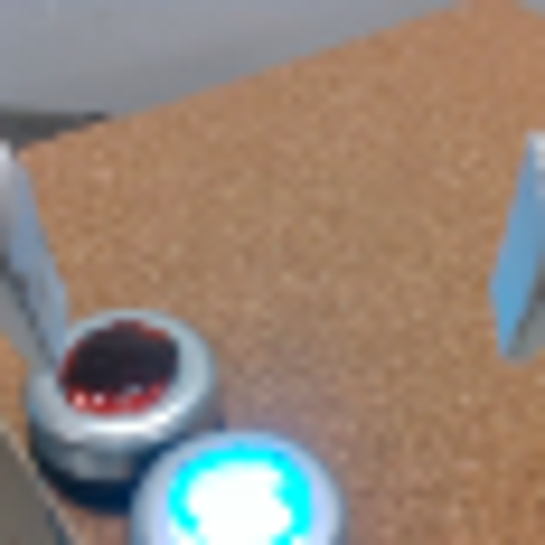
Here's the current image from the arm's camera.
> Point to a dark red button. Not visible? Then just say "N/A".
(117, 380)
> What's the camera's distance to the surface at (239, 89)? Roughly is fine.
57 centimetres
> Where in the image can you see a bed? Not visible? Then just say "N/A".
N/A
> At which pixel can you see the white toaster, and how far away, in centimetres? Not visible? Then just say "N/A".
N/A
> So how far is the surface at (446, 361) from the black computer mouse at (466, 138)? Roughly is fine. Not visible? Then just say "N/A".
N/A
